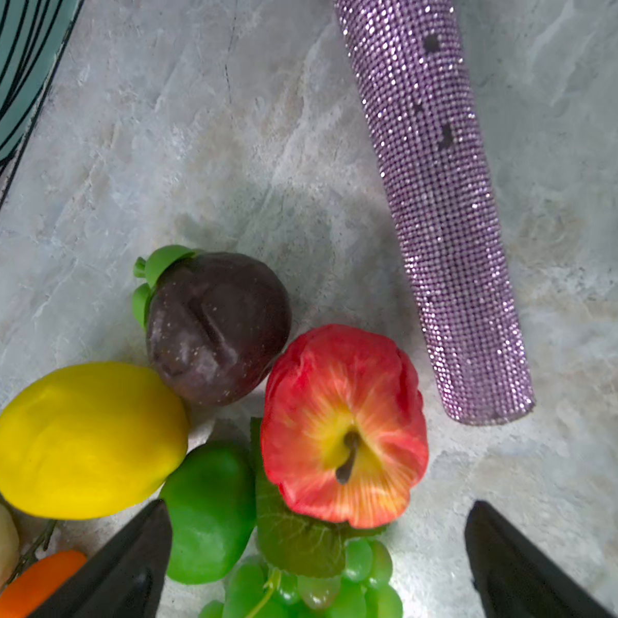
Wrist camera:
With the origin at the apple and x increasing to the right in the image, is the mangosteen's x coordinate positive or negative? Answer: Negative.
Which side of the photo is the sparkly tube not on, right or left? Answer: Left.
Suppose the sparkly tube stays put and the apple gets nudged away from it. Seen from the camera, does the apple slide right or left? Answer: Left.
